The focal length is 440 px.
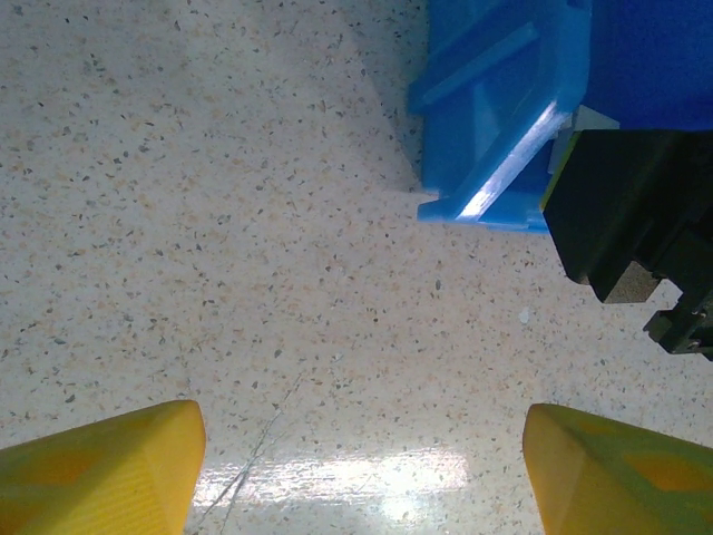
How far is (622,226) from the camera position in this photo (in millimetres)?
145

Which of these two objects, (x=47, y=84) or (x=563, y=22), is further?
(x=47, y=84)

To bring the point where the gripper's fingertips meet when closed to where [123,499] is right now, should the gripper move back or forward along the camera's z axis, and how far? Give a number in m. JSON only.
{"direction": "back", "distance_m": 0.029}

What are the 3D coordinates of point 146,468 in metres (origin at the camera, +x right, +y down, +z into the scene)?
(-0.035, 0.033, 0.071)

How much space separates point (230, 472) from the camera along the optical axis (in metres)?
0.211

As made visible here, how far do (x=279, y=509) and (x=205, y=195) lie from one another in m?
0.162

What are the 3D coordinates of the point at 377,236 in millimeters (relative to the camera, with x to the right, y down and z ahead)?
(11, -16, 230)

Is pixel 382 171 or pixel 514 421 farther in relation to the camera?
pixel 514 421

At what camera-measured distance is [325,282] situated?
0.730 ft

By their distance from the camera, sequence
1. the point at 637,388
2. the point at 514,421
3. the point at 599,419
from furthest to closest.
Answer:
the point at 637,388, the point at 514,421, the point at 599,419

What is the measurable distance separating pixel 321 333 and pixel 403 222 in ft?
0.242

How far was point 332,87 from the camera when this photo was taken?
21.8 centimetres

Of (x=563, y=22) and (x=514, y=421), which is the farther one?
(x=514, y=421)

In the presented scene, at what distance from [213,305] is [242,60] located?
11.7 centimetres

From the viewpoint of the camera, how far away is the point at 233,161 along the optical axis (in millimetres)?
205

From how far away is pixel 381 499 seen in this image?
239 millimetres

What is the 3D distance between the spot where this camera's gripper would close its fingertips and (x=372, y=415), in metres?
0.149

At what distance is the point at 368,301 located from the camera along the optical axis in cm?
23.0

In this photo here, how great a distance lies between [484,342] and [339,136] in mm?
143

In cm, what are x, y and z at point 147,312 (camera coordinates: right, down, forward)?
(-9.5, 2.1, 19.6)

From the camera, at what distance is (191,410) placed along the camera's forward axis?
86 millimetres

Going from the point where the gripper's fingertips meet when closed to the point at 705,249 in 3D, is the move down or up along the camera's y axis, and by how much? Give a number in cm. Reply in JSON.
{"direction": "up", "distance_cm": 3.9}

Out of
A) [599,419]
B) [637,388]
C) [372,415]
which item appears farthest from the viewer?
[637,388]

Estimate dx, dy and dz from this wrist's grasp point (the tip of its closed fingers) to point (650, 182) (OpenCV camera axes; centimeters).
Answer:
(9.1, -6.1, 4.2)

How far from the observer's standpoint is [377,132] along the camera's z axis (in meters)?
0.227

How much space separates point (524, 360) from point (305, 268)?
0.148 metres

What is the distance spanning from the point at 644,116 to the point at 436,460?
236 millimetres
